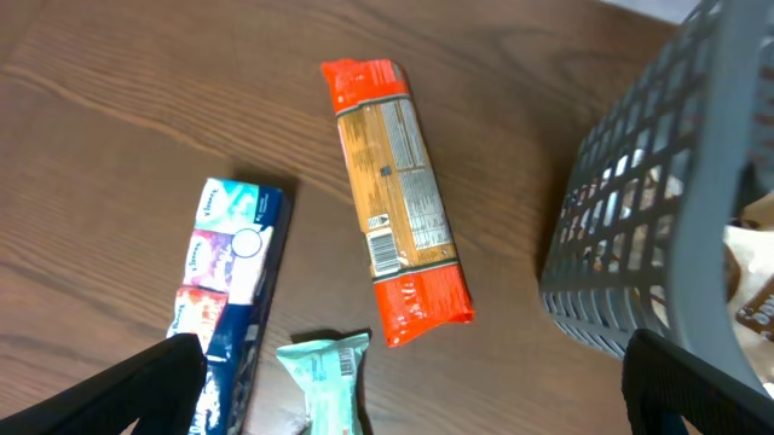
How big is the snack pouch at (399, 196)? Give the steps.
Real span ≈ 28.6 cm
Edge pixels: (367, 60), (430, 327)
Span in the image = sqrt((430 - 367)^2 + (327 - 60)^2) = 274 px
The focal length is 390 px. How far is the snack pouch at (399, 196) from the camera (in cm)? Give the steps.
Distance from the camera = focal length * real span / span in the image = 390 * 28.6 / 274 = 40.7 cm
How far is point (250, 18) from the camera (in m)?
0.48
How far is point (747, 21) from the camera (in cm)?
17.7
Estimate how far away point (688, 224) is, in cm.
15.6
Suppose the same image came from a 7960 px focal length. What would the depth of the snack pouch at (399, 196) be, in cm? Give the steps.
Distance from the camera = focal length * real span / span in the image = 7960 * 28.6 / 274 = 830.9 cm
